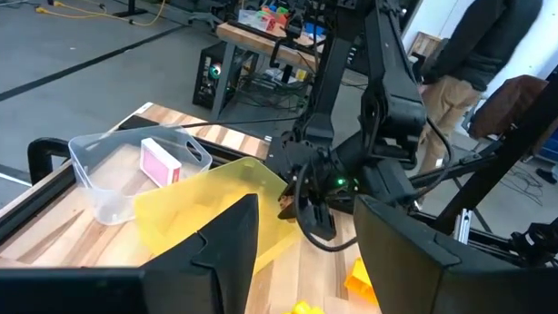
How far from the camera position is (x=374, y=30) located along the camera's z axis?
0.410 meters

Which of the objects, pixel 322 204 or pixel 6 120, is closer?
pixel 322 204

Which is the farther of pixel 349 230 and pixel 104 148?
pixel 349 230

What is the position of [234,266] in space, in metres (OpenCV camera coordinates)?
(-0.011, 0.026, 0.070)

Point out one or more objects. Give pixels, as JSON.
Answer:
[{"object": "clear tub", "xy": [125, 169]}]

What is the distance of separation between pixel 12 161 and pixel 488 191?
206.8 cm

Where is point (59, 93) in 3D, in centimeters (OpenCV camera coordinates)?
(-161.4, -47.1, 216.3)

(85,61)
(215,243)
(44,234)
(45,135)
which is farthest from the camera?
(85,61)

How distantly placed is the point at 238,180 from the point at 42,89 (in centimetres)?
228.8

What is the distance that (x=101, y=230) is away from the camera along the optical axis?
443 millimetres

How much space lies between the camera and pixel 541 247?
66.0 centimetres

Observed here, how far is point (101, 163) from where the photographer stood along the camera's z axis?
0.538 m

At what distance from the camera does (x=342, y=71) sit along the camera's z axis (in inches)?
20.99

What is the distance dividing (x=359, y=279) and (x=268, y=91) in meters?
2.626

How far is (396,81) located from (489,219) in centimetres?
282.7

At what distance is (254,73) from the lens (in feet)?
9.447

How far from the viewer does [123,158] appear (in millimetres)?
573

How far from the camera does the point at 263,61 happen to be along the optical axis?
3.062m
